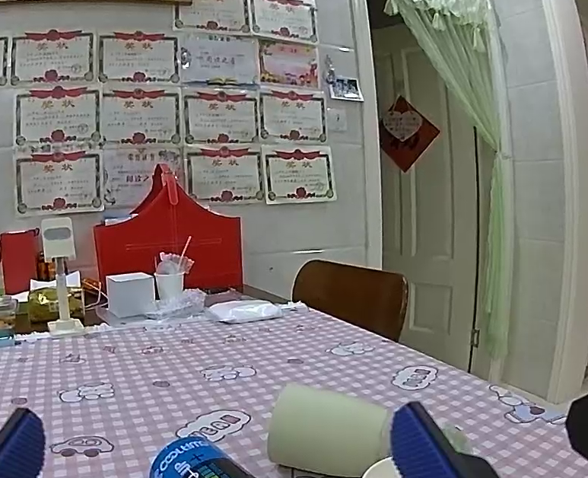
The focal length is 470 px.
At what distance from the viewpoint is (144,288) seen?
1.027 metres

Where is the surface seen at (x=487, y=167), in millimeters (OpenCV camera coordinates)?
(1017, -379, 2283)

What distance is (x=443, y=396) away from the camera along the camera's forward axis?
22.14 inches

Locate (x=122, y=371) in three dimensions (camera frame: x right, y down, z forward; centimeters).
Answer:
(-25.5, 19.9, 65.2)

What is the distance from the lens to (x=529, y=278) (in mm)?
2193

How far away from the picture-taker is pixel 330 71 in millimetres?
1717

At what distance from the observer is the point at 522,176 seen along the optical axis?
219.8 cm

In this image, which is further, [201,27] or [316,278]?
[201,27]

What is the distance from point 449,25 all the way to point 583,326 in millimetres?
1597

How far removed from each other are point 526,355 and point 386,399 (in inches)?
79.83

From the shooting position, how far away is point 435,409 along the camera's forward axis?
527 millimetres

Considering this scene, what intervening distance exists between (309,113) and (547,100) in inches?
50.52

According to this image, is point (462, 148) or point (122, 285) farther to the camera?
point (462, 148)

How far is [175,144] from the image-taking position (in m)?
1.454

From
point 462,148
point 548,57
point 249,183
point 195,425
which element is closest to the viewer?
point 195,425

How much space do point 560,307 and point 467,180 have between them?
0.804 metres

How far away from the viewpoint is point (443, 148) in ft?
7.930

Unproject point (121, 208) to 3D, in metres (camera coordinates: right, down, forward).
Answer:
(-0.529, -0.099, 1.381)

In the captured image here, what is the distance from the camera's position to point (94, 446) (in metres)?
0.422

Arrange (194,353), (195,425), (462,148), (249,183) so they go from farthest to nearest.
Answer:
(462,148), (249,183), (194,353), (195,425)

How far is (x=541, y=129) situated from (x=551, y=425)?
6.634ft

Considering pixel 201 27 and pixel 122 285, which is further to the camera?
pixel 201 27

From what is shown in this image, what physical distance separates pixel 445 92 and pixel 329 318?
1.860 m
